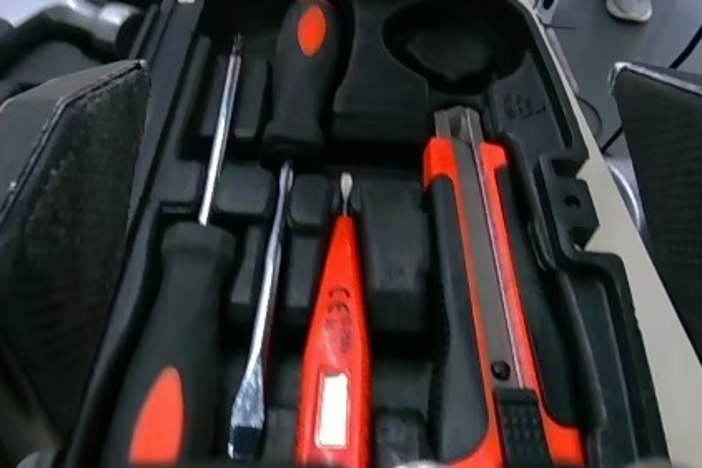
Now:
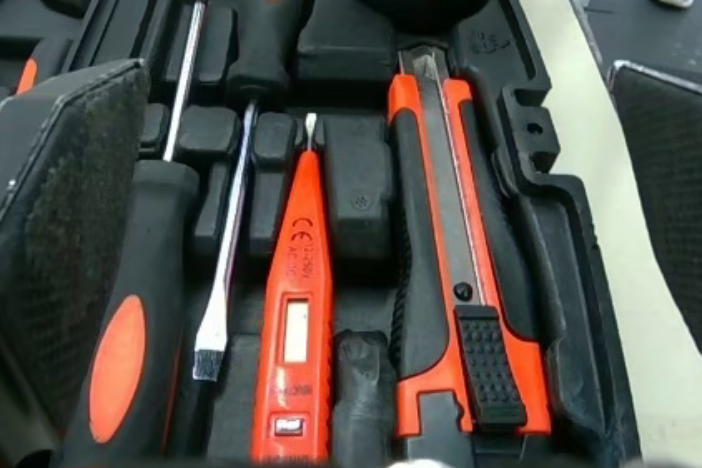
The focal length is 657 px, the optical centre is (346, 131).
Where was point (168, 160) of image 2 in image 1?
[205, 223]
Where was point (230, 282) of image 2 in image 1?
[267, 350]
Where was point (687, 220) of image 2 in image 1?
on the gripper
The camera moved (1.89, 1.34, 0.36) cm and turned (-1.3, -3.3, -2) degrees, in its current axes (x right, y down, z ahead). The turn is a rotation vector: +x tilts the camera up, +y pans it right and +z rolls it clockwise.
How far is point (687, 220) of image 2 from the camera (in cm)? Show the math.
Match in image 1: it moves with the camera, so can't triangulate
Estimated depth ≈ 7.9 cm
